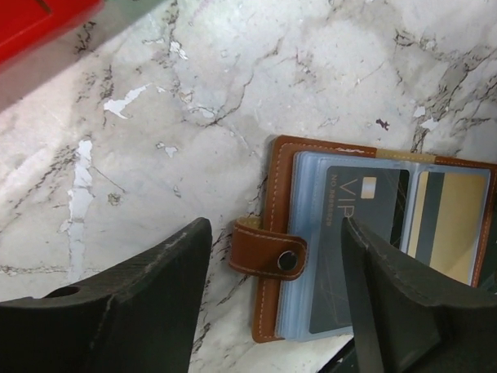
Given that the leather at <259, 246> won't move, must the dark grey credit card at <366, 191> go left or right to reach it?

left

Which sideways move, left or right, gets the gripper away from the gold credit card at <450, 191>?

left

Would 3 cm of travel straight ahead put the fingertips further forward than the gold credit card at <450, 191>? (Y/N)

N

